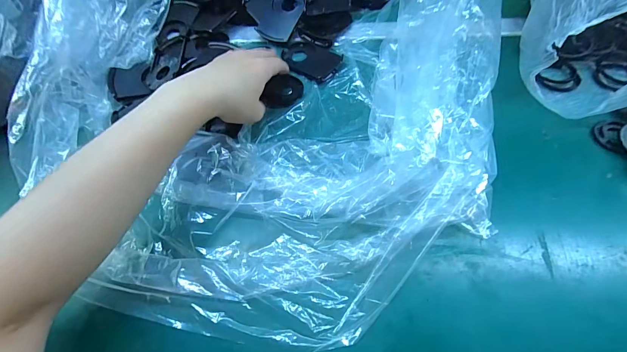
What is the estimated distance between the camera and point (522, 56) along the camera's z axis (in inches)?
15.40

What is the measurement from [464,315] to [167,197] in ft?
0.977

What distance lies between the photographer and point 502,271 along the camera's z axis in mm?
273

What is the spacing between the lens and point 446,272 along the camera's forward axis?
10.82 inches

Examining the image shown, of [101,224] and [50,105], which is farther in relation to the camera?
[50,105]

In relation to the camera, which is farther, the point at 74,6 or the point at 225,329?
the point at 74,6

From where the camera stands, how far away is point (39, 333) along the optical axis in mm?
212

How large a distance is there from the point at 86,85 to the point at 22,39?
86mm

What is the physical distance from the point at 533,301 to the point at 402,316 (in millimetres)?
113

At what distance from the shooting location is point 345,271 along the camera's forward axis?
276 mm

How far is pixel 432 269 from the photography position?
0.277m

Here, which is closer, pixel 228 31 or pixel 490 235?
pixel 490 235

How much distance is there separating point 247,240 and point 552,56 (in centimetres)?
38.2

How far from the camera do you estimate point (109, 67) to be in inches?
16.17

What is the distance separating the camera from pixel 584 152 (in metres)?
0.327

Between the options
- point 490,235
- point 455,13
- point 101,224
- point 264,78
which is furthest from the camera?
point 455,13

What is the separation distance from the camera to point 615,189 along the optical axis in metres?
0.300

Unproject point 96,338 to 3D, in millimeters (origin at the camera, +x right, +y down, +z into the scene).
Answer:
(-193, 145, 267)

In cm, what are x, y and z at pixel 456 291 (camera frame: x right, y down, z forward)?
(12.7, 10.3, 26.6)

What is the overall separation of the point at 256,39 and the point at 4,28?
306 mm

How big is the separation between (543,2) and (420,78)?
0.711 feet

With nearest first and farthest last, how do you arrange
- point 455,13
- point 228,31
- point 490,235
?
1. point 490,235
2. point 455,13
3. point 228,31

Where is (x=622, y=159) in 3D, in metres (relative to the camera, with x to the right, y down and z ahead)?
(0.324, -0.017, 0.314)
